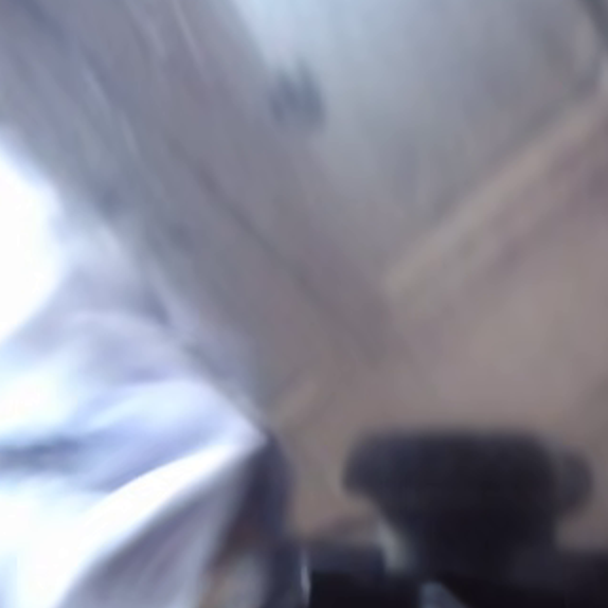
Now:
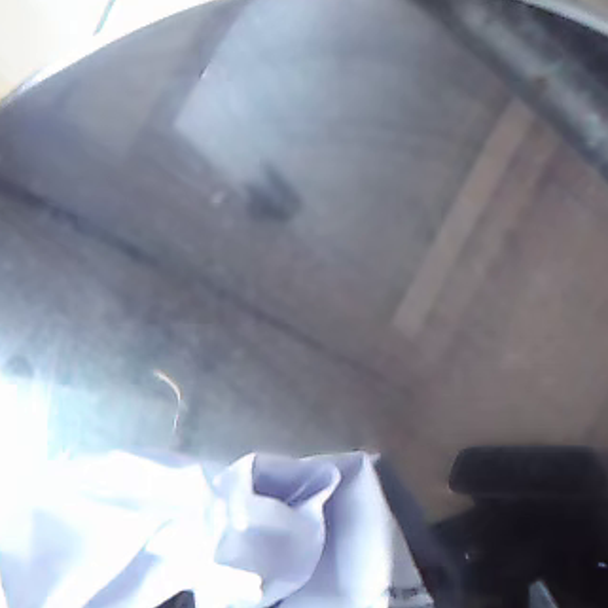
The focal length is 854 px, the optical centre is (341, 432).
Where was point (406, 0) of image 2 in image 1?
out of view
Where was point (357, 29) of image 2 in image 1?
out of view
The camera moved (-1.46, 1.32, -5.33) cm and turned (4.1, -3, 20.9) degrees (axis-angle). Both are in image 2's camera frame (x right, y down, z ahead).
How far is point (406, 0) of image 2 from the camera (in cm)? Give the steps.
Match in image 1: out of view, so can't triangulate
Depth ≈ 20.2 cm
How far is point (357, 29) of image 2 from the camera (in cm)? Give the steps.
Match in image 1: out of view, so can't triangulate
Depth ≈ 20.4 cm
